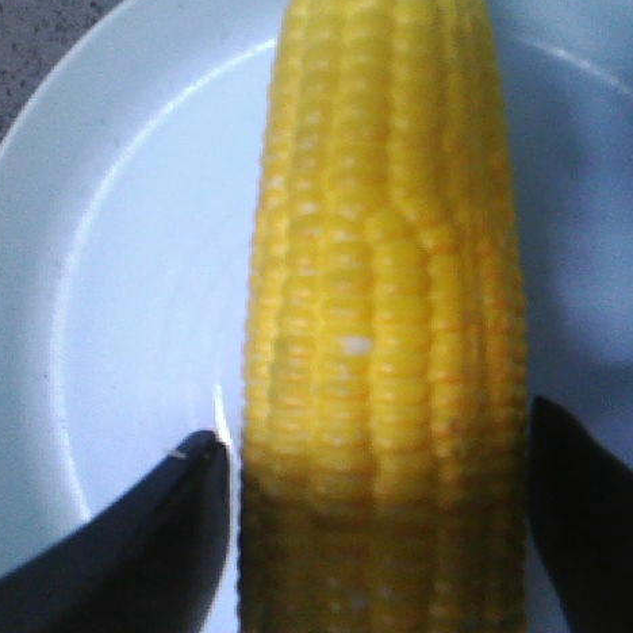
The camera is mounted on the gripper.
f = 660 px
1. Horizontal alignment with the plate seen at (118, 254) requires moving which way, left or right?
Left
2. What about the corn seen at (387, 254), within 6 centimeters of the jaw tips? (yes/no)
Yes
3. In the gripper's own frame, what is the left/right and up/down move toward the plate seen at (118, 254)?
Left by 2.4 inches, up by 0.9 inches
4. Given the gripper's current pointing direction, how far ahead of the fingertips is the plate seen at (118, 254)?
2.0 inches
